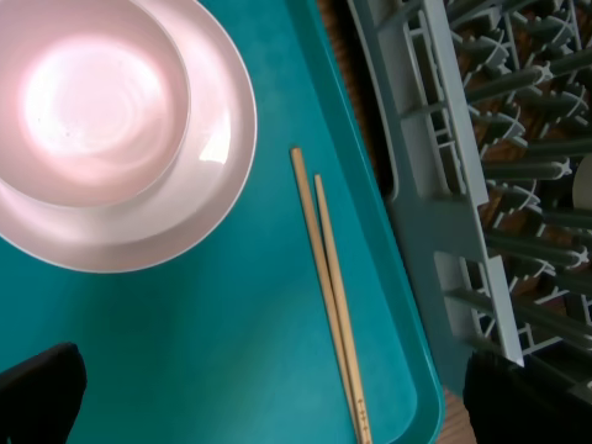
Prompt: Relative to the hand, does the plate at (120, 238) fall on the left or right?
Response: Left.

Prompt: how far in front of the tool tip is the teal tray at (199, 332), along the approach
Give it in mm.
Response: 152 millimeters.

Prompt: State the up/down offset of the bowl at (73, 88) from the gripper's pointing line in the tool frame. Give it in mm.
Response: 38 millimeters up.

Prompt: left or right to line up w/ the teal tray at (199, 332)?
Response: Left.

